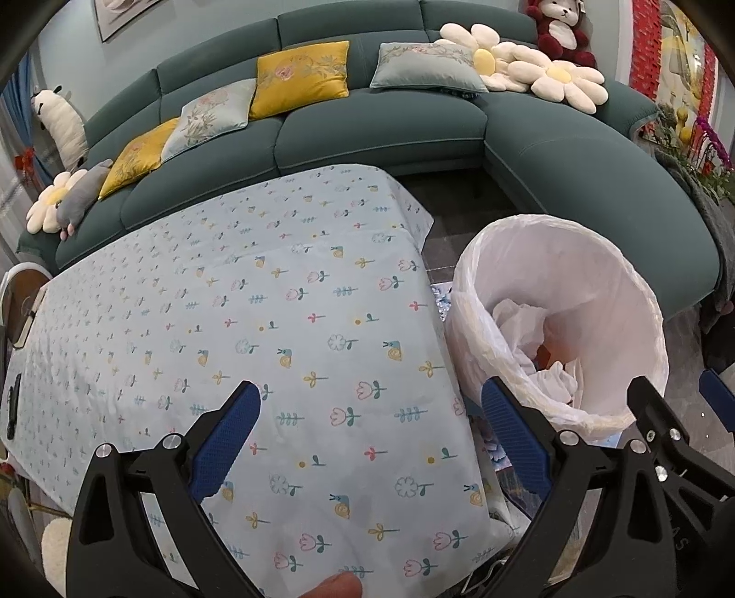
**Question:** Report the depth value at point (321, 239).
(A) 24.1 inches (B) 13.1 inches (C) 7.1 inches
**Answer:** B

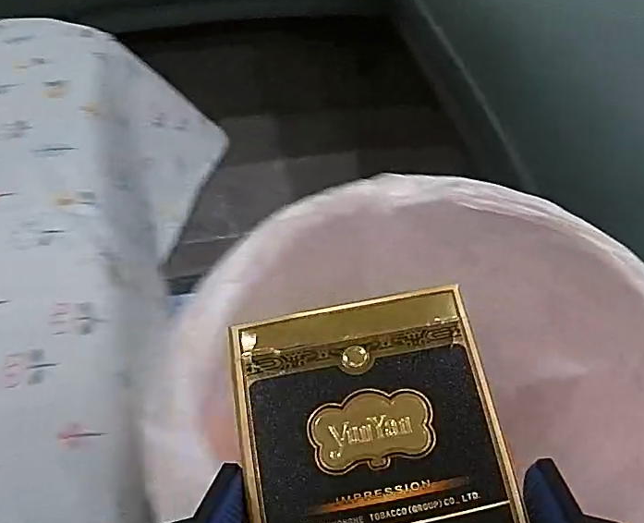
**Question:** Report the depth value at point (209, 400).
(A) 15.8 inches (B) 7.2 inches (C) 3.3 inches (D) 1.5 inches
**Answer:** B

